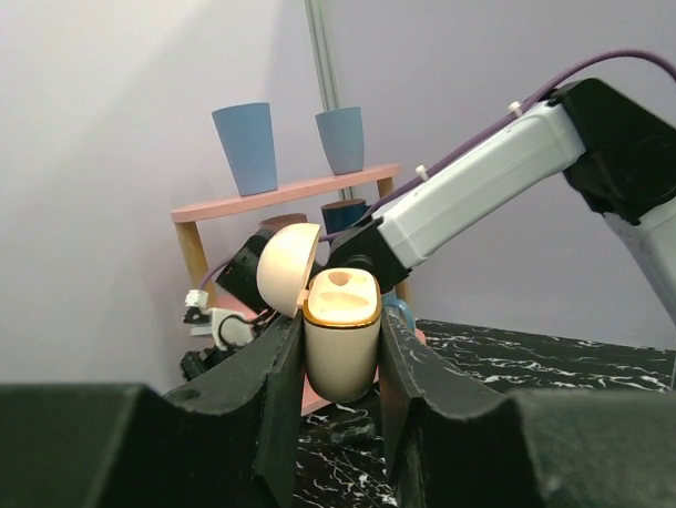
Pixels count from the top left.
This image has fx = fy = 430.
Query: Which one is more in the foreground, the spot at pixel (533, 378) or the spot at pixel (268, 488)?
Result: the spot at pixel (268, 488)
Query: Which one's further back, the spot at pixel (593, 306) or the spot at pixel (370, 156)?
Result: the spot at pixel (370, 156)
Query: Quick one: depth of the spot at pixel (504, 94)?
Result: approx. 0.787 metres
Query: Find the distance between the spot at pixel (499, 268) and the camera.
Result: approx. 0.892 metres
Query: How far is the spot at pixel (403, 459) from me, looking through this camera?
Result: approx. 0.074 metres
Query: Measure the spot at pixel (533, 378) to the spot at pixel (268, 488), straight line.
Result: approx. 0.714 metres
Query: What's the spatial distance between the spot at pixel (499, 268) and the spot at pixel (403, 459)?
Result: approx. 0.881 metres
